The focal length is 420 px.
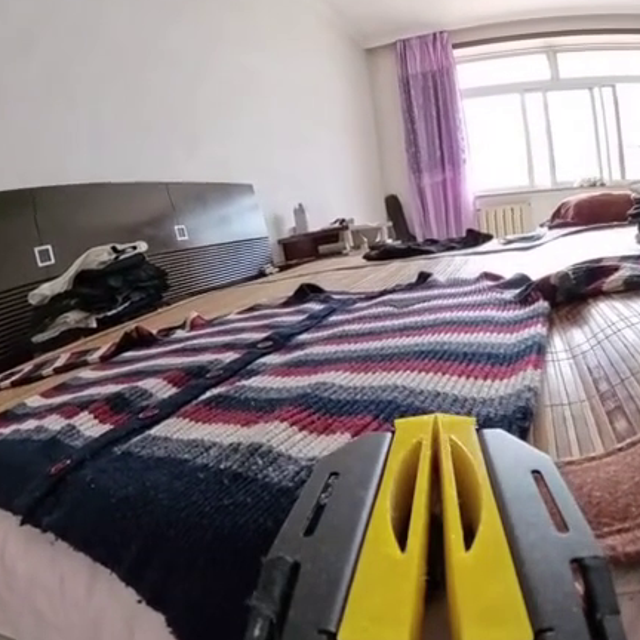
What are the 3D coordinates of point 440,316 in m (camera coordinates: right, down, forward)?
(0.126, -0.005, 0.431)

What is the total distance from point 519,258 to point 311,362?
593 millimetres

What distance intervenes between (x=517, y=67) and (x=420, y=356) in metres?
4.372

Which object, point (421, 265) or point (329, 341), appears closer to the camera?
point (329, 341)

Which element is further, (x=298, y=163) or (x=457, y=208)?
(x=457, y=208)

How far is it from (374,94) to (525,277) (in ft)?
13.628

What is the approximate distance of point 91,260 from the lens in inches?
45.06

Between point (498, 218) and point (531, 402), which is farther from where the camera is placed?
point (498, 218)

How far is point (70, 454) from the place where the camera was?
281 mm

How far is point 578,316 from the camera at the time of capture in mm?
325

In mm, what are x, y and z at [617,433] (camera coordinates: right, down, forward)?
(127, 48, 146)

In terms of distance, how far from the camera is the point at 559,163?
3.430 m

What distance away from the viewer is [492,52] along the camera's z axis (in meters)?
3.504

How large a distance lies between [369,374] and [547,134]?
13.712 ft

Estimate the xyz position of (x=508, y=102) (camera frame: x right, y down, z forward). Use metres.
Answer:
(1.684, -2.180, 3.543)

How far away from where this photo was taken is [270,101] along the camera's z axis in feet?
8.855

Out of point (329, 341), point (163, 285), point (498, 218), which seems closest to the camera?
point (329, 341)

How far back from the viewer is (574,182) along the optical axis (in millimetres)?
3353

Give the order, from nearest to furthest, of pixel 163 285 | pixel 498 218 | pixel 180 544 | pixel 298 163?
pixel 180 544
pixel 163 285
pixel 298 163
pixel 498 218

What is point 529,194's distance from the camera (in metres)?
3.570

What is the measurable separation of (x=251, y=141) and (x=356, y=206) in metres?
1.355

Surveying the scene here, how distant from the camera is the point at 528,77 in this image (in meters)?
3.404

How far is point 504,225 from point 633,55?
2.194 m
